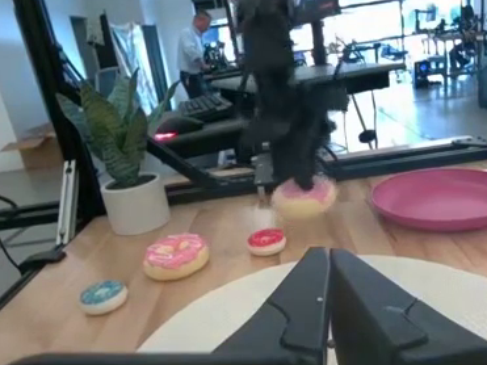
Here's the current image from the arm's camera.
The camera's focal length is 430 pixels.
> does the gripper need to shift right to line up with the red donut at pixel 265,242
no
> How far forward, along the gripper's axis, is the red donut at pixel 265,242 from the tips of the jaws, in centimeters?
roughly 38.8 cm
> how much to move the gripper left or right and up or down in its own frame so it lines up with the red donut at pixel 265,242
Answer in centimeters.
left: 4.4 cm, down: 18.9 cm
